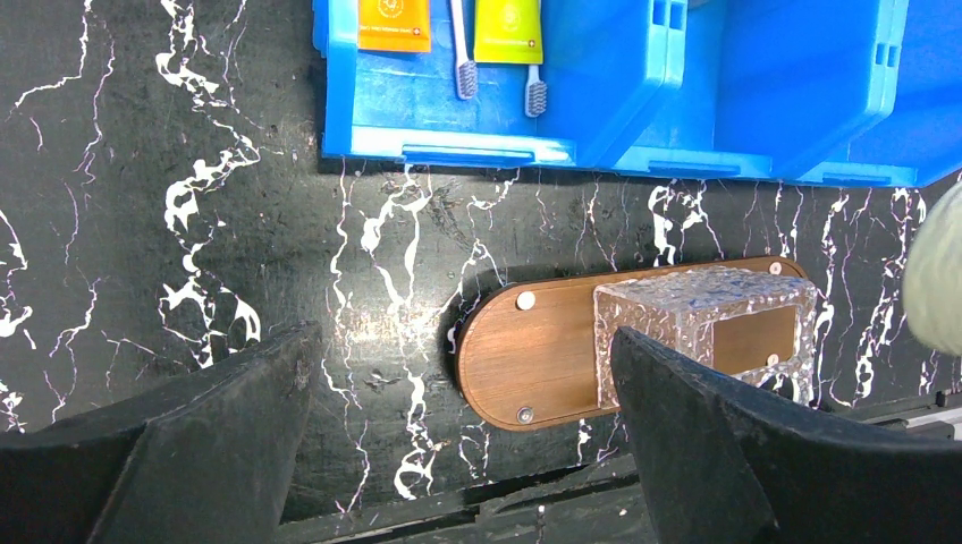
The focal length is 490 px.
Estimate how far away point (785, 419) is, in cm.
7.7
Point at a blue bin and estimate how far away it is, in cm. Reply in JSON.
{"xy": [759, 90], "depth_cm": 33.9}
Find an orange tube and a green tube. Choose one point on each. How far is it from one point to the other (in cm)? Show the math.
Orange tube: at (395, 34), depth ~ 27.8 cm
Green tube: at (512, 39), depth ~ 30.0 cm
Difference in the image plane ~ 6.9 cm
Depth difference = 30.0 - 27.8 = 2.2 cm
Total distance = sqrt(difference in the image plane**2 + depth difference**2) = sqrt(6.9**2 + 2.2**2) = 7.2 cm
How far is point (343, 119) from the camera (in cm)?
22.1
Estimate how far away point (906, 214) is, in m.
0.467
